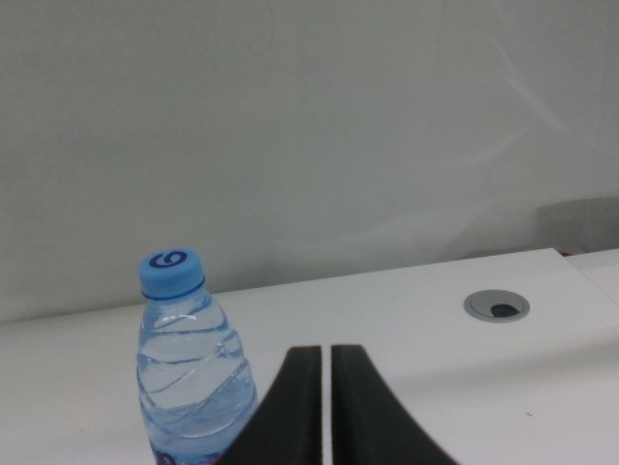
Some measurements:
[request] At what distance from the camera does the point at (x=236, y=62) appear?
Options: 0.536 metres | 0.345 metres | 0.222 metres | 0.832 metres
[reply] 0.536 metres
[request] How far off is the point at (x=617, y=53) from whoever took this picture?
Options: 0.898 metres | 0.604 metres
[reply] 0.604 metres
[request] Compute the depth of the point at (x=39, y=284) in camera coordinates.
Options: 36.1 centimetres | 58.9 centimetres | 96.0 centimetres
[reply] 58.9 centimetres
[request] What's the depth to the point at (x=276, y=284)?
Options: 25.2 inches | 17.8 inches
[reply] 25.2 inches
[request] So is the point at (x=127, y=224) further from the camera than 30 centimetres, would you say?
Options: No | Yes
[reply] Yes
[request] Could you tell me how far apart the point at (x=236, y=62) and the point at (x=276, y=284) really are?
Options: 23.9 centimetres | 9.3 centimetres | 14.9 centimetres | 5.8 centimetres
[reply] 23.9 centimetres
